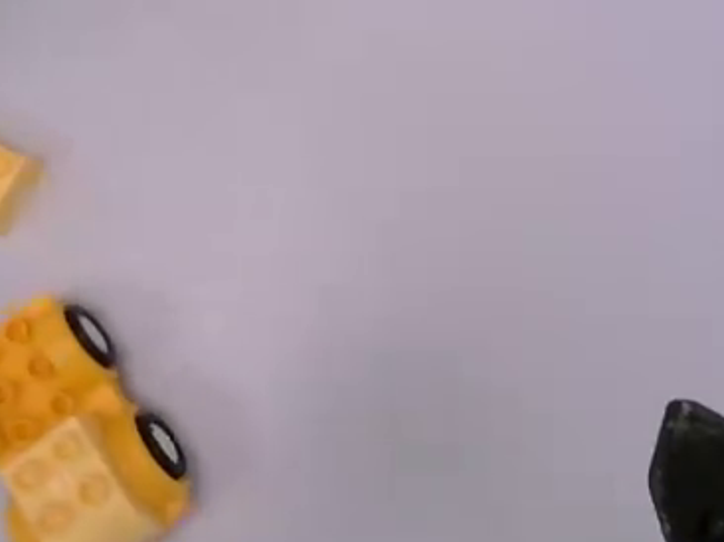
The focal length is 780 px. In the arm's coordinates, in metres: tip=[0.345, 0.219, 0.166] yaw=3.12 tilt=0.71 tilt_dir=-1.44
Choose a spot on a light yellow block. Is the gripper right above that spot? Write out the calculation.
Light yellow block: at (74, 503)
Spot straight below the gripper: (352, 389)
Error right in the picture ≈ -0.090 m
Error up in the picture ≈ -0.035 m
Picture right, in the arm's axes = (cos(yaw), sin(yaw)) = (cos(3.12), sin(3.12)) = (-1.000, 0.022)
Picture up, in the arm's axes = (-sin(yaw), cos(yaw)) = (-0.022, -1.000)
Move = error right * picture right + error up * picture up = -0.090 * (-1.000, 0.022) + (-0.035) * (-0.022, -1.000) = (0.091, 0.033) m
Target = tip + move = (0.345, 0.219) + (0.091, 0.033) = (0.436, 0.252) m
Distance to move = sqrt(0.091^2 + 0.033^2) = 0.097 m
Lined up (within 0.02 m)? 0.097 >= 0.02, so no
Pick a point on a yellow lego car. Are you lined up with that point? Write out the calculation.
Yellow lego car: at (34, 402)
Spot straight below the gripper: (352, 389)
Error right in the picture ≈ -0.114 m
Error up in the picture ≈ -0.003 m
Picture right, in the arm's axes = (cos(yaw), sin(yaw)) = (cos(3.12), sin(3.12)) = (-1.000, 0.022)
Picture up, in the arm's axes = (-sin(yaw), cos(yaw)) = (-0.022, -1.000)
Move = error right * picture right + error up * picture up = -0.114 * (-1.000, 0.022) + (-0.003) * (-0.022, -1.000) = (0.114, 0.000) m
Target = tip + move = (0.345, 0.219) + (0.114, 0.000) = (0.459, 0.219) m
Distance to move = sqrt(0.114^2 + 0.000^2) = 0.114 m
Lined up (within 0.02 m)? 0.114 >= 0.02, so no
